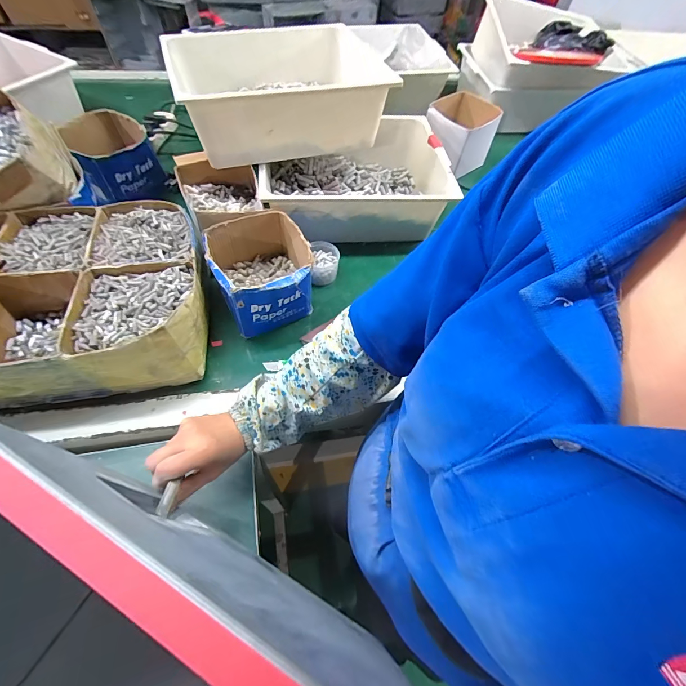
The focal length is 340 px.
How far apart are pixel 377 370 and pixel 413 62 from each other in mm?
978

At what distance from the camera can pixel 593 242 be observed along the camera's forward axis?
0.483 feet

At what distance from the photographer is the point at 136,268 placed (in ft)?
1.541

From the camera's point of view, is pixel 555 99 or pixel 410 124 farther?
pixel 555 99

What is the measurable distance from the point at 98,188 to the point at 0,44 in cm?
58.3

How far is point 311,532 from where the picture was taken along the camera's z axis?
1128 millimetres

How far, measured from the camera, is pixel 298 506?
1155mm

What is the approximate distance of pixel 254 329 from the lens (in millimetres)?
545

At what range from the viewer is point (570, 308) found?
0.154 meters

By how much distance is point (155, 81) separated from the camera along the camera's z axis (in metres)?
1.000

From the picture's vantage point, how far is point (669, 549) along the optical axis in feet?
0.403

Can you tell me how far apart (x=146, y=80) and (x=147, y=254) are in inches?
34.78

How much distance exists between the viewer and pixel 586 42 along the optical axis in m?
0.899

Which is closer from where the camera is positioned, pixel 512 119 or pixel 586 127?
pixel 586 127

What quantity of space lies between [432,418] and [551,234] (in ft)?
0.395

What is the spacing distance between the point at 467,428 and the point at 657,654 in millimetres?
105

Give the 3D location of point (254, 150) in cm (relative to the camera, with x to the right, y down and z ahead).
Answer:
(-15.2, -33.2, 59.0)

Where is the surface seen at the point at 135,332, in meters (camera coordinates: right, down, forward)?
(-0.253, -0.013, 0.417)

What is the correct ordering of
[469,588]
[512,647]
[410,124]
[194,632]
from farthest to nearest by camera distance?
[410,124]
[469,588]
[512,647]
[194,632]

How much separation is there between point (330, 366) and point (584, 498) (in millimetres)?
249

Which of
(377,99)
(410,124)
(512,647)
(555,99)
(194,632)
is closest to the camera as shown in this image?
(194,632)

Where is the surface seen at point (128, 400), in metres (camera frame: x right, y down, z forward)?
(-0.303, 0.081, 0.482)
